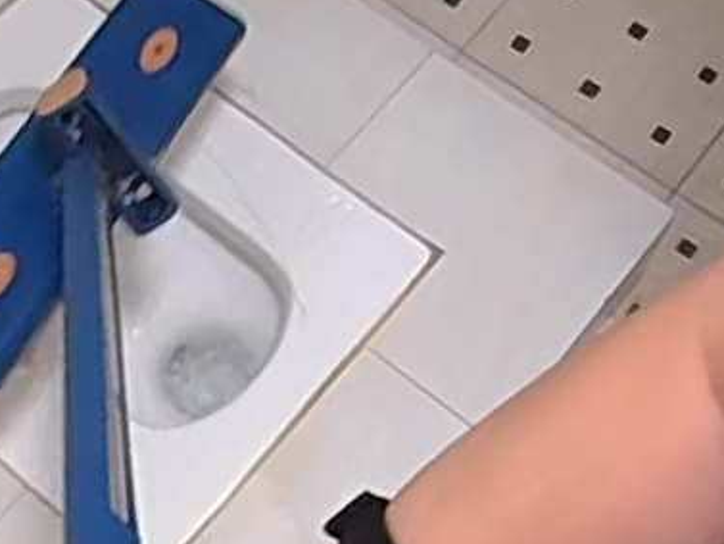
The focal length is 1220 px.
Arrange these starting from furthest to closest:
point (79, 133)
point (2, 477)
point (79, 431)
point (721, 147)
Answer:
1. point (721, 147)
2. point (2, 477)
3. point (79, 133)
4. point (79, 431)

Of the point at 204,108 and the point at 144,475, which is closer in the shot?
the point at 144,475

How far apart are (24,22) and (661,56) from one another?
2.420ft

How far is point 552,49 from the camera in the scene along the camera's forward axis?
1460 millimetres

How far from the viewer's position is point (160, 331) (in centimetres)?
130.1

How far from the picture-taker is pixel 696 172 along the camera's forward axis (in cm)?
139.8

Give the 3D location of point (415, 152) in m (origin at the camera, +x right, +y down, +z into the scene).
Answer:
(0.053, -0.117, 1.197)

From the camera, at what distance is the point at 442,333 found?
3.849ft

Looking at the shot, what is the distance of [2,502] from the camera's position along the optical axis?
109.1 centimetres

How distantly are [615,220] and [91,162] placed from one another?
0.54 m

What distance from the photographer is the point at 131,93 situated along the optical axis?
41.78 inches

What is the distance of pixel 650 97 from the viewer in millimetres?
1435

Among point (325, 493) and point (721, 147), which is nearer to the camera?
point (325, 493)

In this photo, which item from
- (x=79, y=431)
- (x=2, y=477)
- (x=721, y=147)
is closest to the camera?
(x=79, y=431)

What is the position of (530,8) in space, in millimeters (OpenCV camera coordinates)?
(205, -320, 1482)

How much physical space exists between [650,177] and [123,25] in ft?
2.14

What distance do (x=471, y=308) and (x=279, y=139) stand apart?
266mm

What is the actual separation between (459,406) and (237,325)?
0.937ft

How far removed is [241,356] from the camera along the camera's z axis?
4.300ft

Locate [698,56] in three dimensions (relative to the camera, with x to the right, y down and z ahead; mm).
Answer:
(397, -255, 1450)

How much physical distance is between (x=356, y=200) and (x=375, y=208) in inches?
0.81

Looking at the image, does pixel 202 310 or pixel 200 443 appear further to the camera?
pixel 202 310

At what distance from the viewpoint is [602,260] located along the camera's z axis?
47.00 inches
